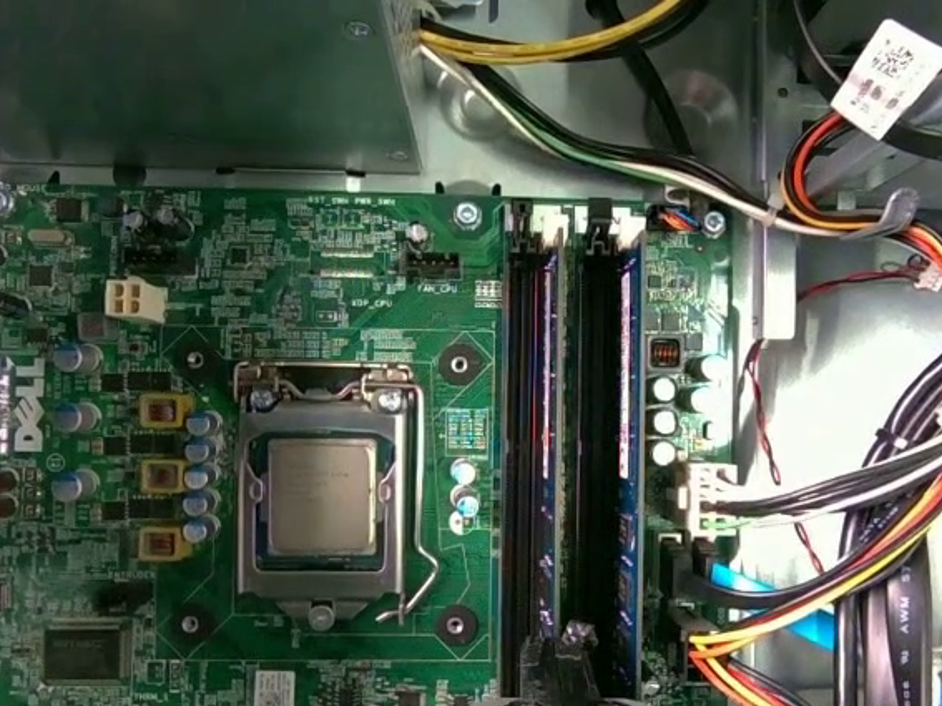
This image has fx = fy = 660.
Judging by the image, how wide do you think the processor socket is?
[a] 1.2 inches
[b] 0.6 inches
Answer: [a] 1.2 inches
Taking depth into account, what's the distance between the green motherboard at (316, 251) and the processor socket at (323, 497)?
[a] 2.8 inches
[b] 1.8 inches
[c] 4.2 inches
Answer: [a] 2.8 inches
